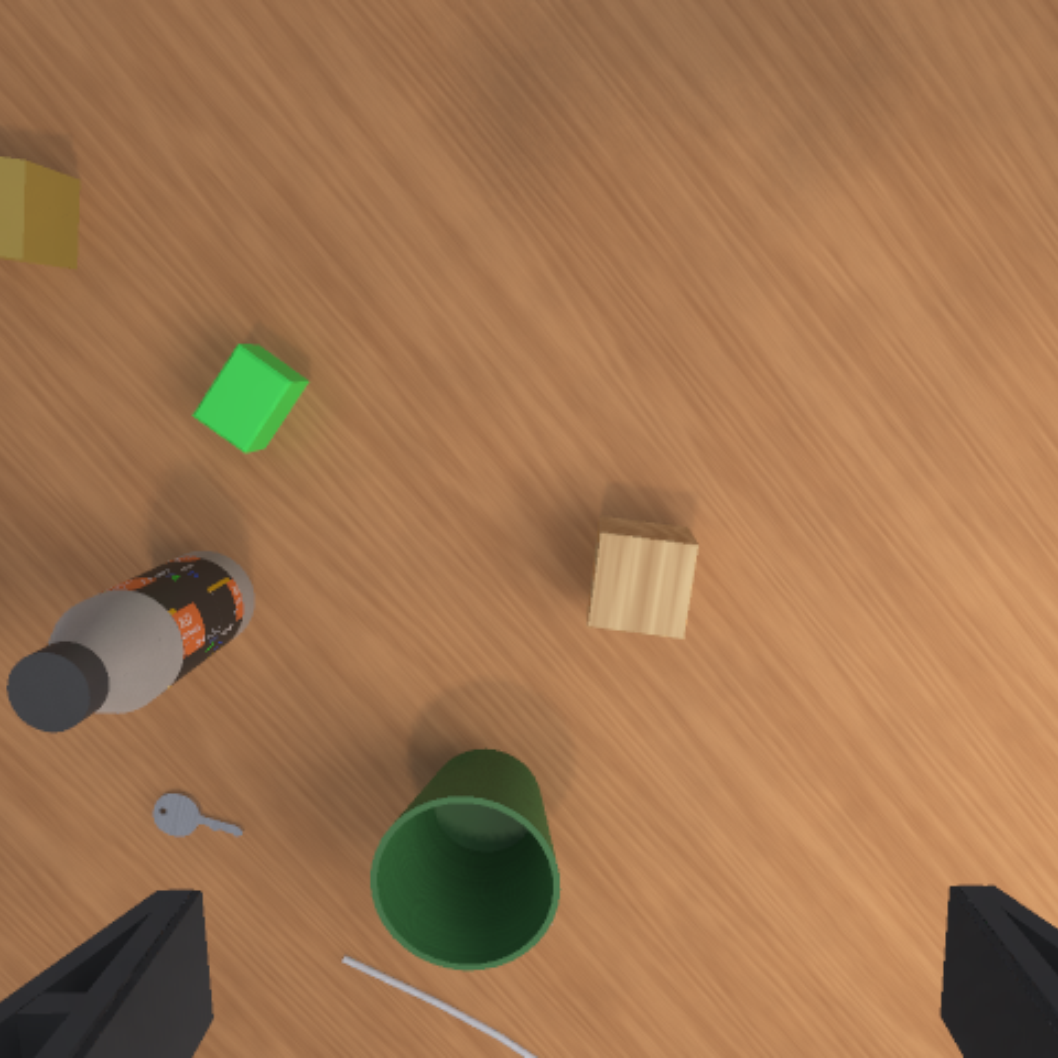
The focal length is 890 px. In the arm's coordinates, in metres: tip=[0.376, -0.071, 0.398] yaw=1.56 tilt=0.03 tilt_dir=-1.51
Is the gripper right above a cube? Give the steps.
Cube: at (642, 578)
Going straight down, the gripper lands at: (589, 514)
Error right in the picture: about 0.023 m
Error up in the picture: about -0.022 m
Picture right, in the arm's axes = (cos(yaw), sin(yaw)) = (cos(1.56), sin(1.56)) = (0.011, 1.000)
Picture up, in the arm's axes = (-sin(yaw), cos(yaw)) = (-1.000, 0.011)
Move = error right * picture right + error up * picture up = 0.023 * (0.011, 1.000) + (-0.022) * (-1.000, 0.011) = (0.022, 0.023) m
New position = tip + move = (0.376, -0.071) + (0.022, 0.023) = (0.398, -0.048) m
Length of the move = sqrt(0.022^2 + 0.023^2) = 0.032 m
Lined up (within 0.02 m)? 0.032 >= 0.02, so no
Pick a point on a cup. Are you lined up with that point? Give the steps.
Cup: at (470, 865)
Going straight down, the gripper lands at: (589, 514)
Error right in the picture: about -0.061 m
Error up in the picture: about -0.178 m
Picture right, in the arm's axes = (cos(yaw), sin(yaw)) = (cos(1.56), sin(1.56)) = (0.011, 1.000)
Picture up, in the arm's axes = (-sin(yaw), cos(yaw)) = (-1.000, 0.011)
Move = error right * picture right + error up * picture up = -0.061 * (0.011, 1.000) + (-0.178) * (-1.000, 0.011) = (0.177, -0.063) m
New position = tip + move = (0.376, -0.071) + (0.177, -0.063) = (0.553, -0.134) m
Length of the move = sqrt(0.177^2 + (-0.063)^2) = 0.188 m
Lined up (within 0.02 m)? 0.188 >= 0.02, so no
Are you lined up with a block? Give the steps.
Block: at (250, 397)
Going straight down, the gripper lands at: (589, 514)
Error right in the picture: about -0.152 m
Error up in the picture: about 0.058 m
Picture right, in the arm's axes = (cos(yaw), sin(yaw)) = (cos(1.56), sin(1.56)) = (0.011, 1.000)
Picture up, in the arm's axes = (-sin(yaw), cos(yaw)) = (-1.000, 0.011)
Move = error right * picture right + error up * picture up = -0.152 * (0.011, 1.000) + 0.058 * (-1.000, 0.011) = (-0.060, -0.151) m
New position = tip + move = (0.376, -0.071) + (-0.060, -0.151) = (0.316, -0.222) m
Length of the move = sqrt((-0.060)^2 + (-0.151)^2) = 0.162 m
Lined up (within 0.02 m)? 0.162 >= 0.02, so no
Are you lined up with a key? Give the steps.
Key: at (188, 816)
Going straight down, the gripper lands at: (589, 514)
Error right in the picture: about -0.210 m
Error up in the picture: about -0.158 m
Picture right, in the arm's axes = (cos(yaw), sin(yaw)) = (cos(1.56), sin(1.56)) = (0.011, 1.000)
Picture up, in the arm's axes = (-sin(yaw), cos(yaw)) = (-1.000, 0.011)
Move = error right * picture right + error up * picture up = -0.210 * (0.011, 1.000) + (-0.158) * (-1.000, 0.011) = (0.156, -0.212) m
New position = tip + move = (0.376, -0.071) + (0.156, -0.212) = (0.532, -0.283) m
Length of the move = sqrt(0.156^2 + (-0.212)^2) = 0.263 m
Lined up (within 0.02 m)? 0.263 >= 0.02, so no
